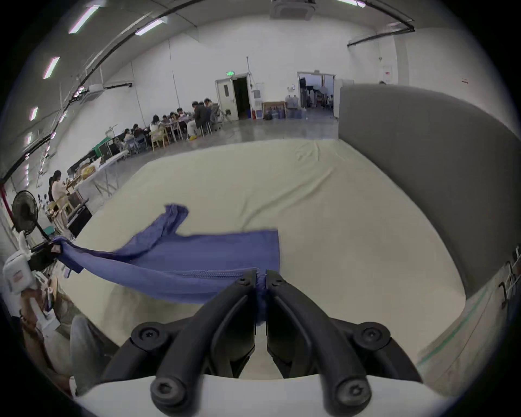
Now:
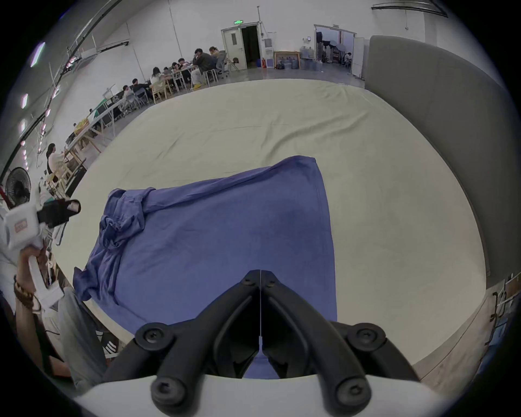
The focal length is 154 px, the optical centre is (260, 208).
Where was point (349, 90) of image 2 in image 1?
[321, 146]
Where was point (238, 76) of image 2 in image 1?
[230, 128]
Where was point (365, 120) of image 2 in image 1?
[329, 178]
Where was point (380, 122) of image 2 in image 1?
[344, 176]
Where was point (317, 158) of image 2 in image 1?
[280, 226]
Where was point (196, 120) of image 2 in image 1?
[192, 188]
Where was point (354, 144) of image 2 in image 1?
[313, 207]
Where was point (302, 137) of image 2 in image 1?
[271, 207]
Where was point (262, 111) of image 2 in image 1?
[244, 182]
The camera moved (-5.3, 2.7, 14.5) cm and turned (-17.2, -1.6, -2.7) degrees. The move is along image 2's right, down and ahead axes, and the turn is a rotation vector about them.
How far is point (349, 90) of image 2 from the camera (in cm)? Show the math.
Same point in image 1: (321, 146)
Lens distortion: too large to triangulate
Depth by eye ≈ 68.0 cm
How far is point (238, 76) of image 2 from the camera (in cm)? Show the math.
Same point in image 1: (230, 128)
Lens distortion: too large to triangulate
Depth by eye ≈ 386.9 cm
